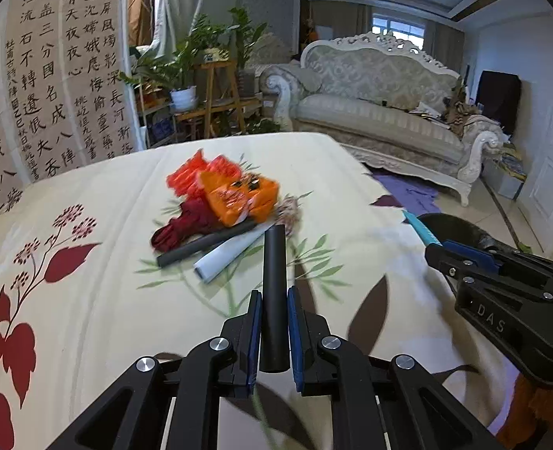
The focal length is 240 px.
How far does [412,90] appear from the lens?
5.398 ft

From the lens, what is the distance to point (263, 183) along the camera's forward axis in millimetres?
237

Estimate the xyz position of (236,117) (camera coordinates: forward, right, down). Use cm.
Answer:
(147.1, -26.2, -71.8)

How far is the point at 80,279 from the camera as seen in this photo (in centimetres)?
17.3

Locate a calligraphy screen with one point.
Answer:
(16,104)

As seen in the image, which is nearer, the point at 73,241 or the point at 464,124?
the point at 73,241

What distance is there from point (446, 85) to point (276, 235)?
2407mm

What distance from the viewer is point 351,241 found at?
223 millimetres

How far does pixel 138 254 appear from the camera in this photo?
20.4 centimetres

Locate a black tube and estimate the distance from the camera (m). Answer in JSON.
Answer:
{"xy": [274, 288], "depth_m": 0.115}

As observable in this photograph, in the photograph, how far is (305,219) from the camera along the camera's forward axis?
248mm

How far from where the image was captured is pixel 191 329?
5.98 inches

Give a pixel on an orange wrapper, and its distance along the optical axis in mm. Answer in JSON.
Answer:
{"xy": [240, 200], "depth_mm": 206}

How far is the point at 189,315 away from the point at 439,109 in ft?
7.812

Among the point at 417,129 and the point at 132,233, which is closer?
the point at 132,233

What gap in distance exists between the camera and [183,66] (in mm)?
1081

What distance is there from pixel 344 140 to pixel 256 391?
1.739 meters

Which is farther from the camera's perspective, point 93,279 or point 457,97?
point 457,97

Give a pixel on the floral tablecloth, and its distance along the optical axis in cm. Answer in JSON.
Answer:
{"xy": [75, 296], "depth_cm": 15.8}

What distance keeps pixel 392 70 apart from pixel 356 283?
7.508 feet

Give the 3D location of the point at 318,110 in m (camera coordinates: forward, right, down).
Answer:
(1.552, 0.296, -0.812)

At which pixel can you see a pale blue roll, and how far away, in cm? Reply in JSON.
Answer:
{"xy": [228, 259], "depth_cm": 19.1}
